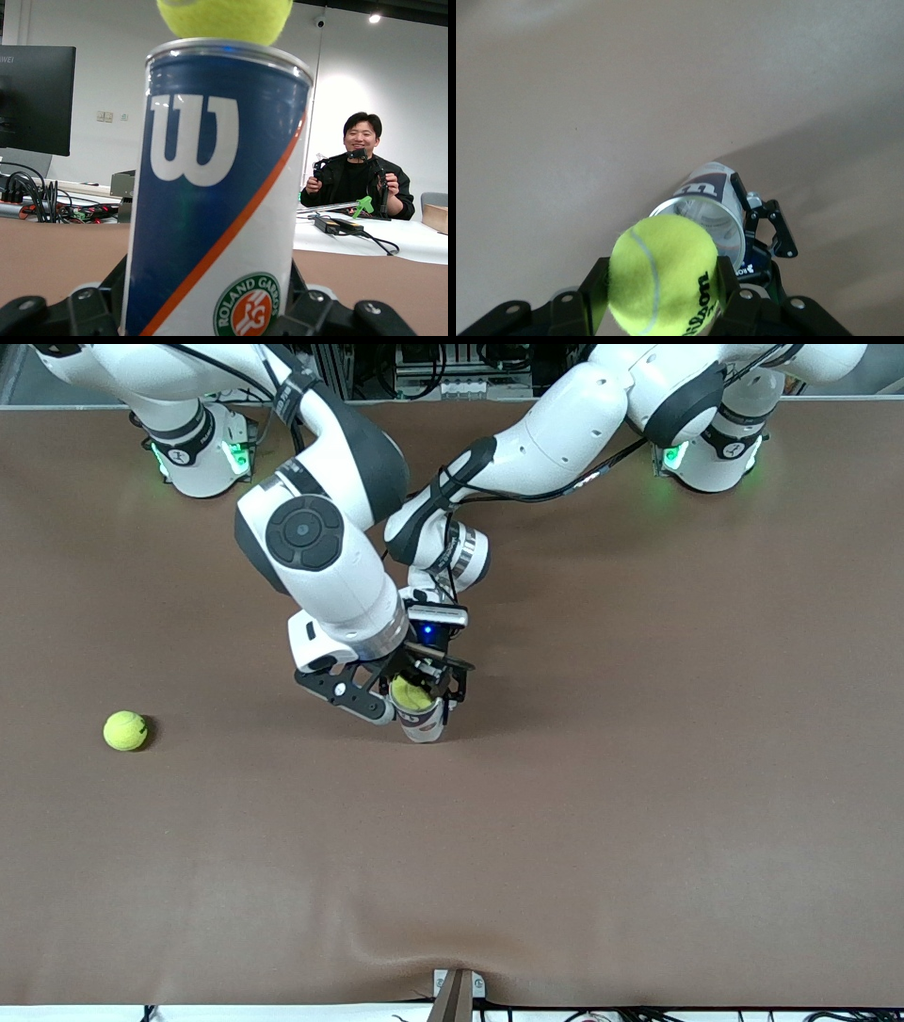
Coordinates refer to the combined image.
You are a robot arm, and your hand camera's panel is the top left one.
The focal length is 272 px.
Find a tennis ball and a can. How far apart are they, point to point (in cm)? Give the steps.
Tennis ball: at (224, 17), depth ≈ 10.9 cm
Can: at (218, 196), depth ≈ 9.2 cm
Gap in the image plane ≈ 7.1 cm
Depth gap = 10.9 - 9.2 = 1.7 cm
Distance = √(gap in the image plane² + depth gap²) = √(7.1² + 1.7²) = 7.3 cm
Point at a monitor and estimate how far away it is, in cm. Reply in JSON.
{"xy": [35, 98], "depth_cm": 79.4}
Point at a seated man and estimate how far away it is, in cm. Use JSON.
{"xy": [358, 171], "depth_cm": 142.0}
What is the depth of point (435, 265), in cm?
59.5
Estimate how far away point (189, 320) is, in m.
0.094
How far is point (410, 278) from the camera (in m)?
0.495
